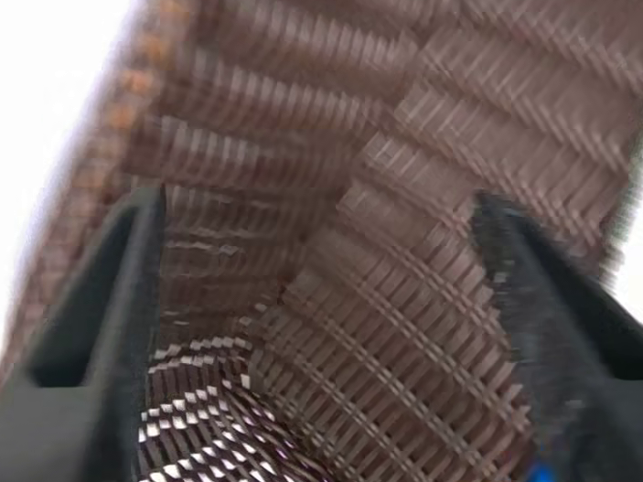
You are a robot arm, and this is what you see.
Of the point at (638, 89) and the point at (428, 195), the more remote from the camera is the point at (428, 195).
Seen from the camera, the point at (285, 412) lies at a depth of 25 cm.
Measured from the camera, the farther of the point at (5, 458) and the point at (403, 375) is the point at (403, 375).
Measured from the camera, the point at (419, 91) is 22 cm away.
